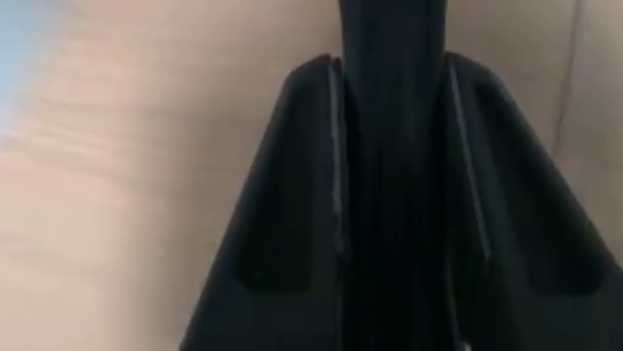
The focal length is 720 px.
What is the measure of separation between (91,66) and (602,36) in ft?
0.418

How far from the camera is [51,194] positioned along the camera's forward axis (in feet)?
0.550

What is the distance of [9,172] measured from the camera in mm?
169

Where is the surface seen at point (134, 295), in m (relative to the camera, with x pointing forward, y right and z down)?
(0.160, -0.038, 0.026)

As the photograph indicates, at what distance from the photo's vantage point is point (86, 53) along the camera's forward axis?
0.577ft

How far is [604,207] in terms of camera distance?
0.523 feet

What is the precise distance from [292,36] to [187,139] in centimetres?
3.6

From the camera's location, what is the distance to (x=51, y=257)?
16.4cm

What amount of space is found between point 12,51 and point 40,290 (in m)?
0.060

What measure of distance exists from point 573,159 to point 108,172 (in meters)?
0.108

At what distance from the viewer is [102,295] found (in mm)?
161

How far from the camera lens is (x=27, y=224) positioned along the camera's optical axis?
16.6 cm

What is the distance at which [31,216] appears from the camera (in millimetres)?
166

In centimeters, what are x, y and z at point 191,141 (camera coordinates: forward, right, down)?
(17.0, -2.8, -0.8)

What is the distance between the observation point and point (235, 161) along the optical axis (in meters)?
0.169

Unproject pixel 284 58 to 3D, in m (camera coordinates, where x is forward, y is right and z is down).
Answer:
(0.174, -0.007, -0.029)
